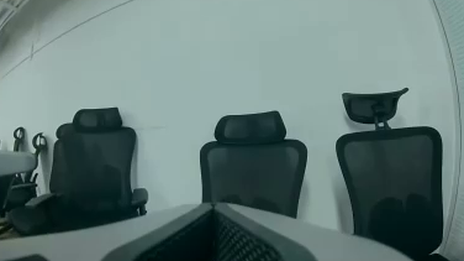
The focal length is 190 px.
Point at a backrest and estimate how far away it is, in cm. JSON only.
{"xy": [251, 167], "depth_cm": 83.5}
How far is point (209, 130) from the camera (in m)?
1.092
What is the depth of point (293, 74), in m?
0.979
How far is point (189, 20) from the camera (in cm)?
116.0
